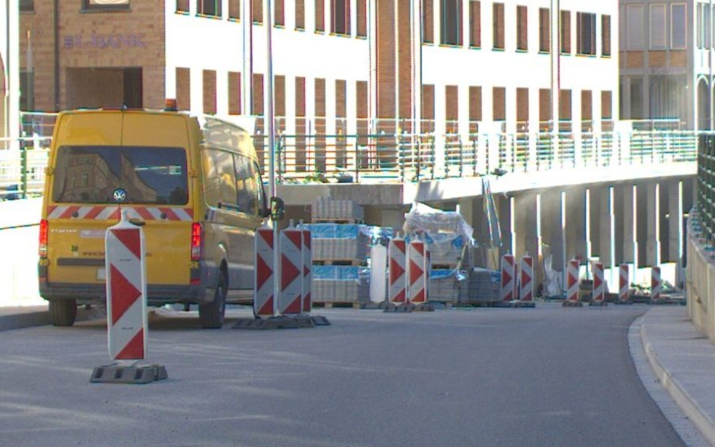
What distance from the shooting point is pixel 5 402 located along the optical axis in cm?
1874

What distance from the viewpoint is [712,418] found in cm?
1811

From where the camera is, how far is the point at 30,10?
71.7m

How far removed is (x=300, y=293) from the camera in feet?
108
